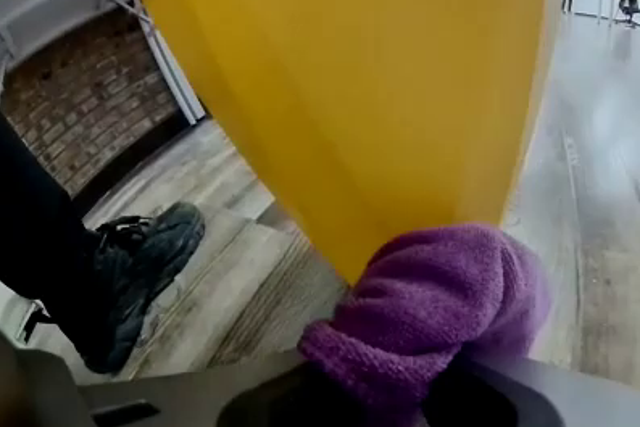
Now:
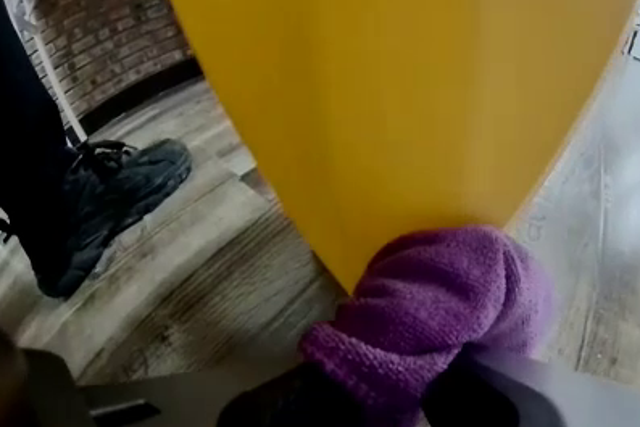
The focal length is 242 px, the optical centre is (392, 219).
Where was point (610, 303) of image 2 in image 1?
[593, 239]
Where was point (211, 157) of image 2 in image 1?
[220, 210]
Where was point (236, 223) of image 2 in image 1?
[268, 259]
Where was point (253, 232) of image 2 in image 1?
[287, 262]
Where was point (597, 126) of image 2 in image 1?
[551, 94]
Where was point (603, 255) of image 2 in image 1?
[579, 203]
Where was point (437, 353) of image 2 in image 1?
on the gripper
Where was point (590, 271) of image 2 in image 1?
[570, 219]
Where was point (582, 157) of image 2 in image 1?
[543, 126]
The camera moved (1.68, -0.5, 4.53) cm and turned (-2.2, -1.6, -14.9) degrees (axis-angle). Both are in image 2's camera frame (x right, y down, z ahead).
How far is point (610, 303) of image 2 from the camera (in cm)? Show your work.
In image 1: (593, 239)
Lens distortion: too large to triangulate
Estimated depth ≈ 15.7 cm
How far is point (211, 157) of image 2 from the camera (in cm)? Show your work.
In image 1: (220, 210)
Lens distortion: too large to triangulate
Estimated depth ≈ 32.5 cm
